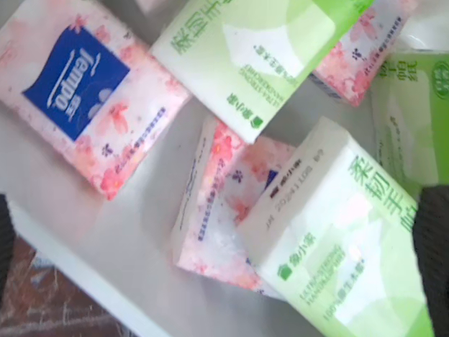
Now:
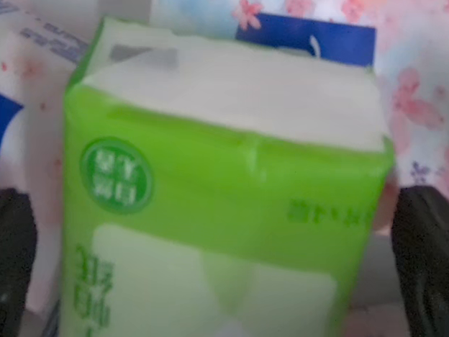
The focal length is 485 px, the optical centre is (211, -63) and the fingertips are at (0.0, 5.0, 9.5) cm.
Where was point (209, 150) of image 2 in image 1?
out of view
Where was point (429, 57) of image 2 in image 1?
[383, 9]
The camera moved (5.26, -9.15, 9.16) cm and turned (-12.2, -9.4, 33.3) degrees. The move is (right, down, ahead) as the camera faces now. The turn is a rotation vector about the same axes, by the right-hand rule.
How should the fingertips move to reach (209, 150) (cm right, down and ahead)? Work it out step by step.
Same point in image 1: out of view, so can't triangulate
Depth by eye ≈ 7.3 cm
Right of the camera ≈ 0.0 cm
Down from the camera ≈ 3.0 cm
From the fingertips = (right, down, depth) - fingertips = (0.0, 3.0, 7.3) - (0.0, 5.0, 9.5) = (0.0, -2.0, -2.2) cm
Between the fingers? no
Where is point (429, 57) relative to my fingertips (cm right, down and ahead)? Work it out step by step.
Same point in image 1: (383, 9)
Lens distortion: small
With the camera's turn undone = (383, 9) rotated by (12.2, 9.4, -33.3) degrees = (460, -228)
Disparity in y = -228 - 57 = -285 px
Pixels from centre = -228 - (-63) = -165 px
Depth = (focal length * move down - pixels from centre * move ahead) / disparity = (485 * (-9.15) - (-165) * 9.16) / (-285) = (-4437.75 - (-1511.4)) / (-285) = -2926.35 / (-285) = 10.3 cm
Right of the camera ≈ 4.6 cm
Down from the camera ≈ 2.4 cm
From the fingertips = (right, down, depth) - fingertips = (4.6, 2.4, 10.3) - (0.0, 5.0, 9.5) = (4.6, -2.6, 0.8) cm
Between the fingers? no
